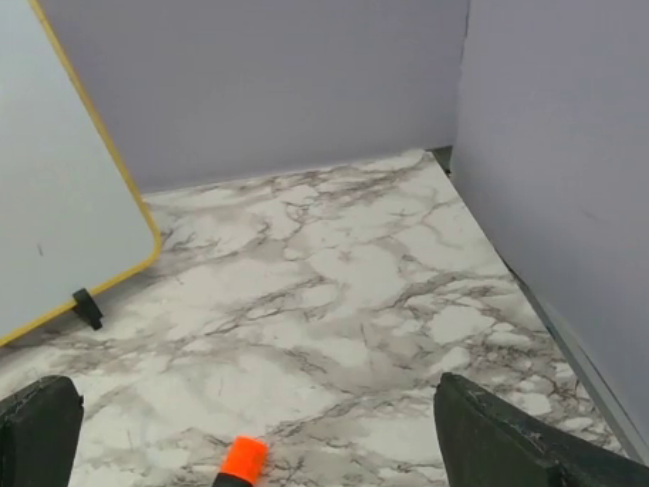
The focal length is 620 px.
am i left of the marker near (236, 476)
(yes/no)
No
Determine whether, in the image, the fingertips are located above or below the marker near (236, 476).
Above
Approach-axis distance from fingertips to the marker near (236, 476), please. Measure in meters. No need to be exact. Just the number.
0.11
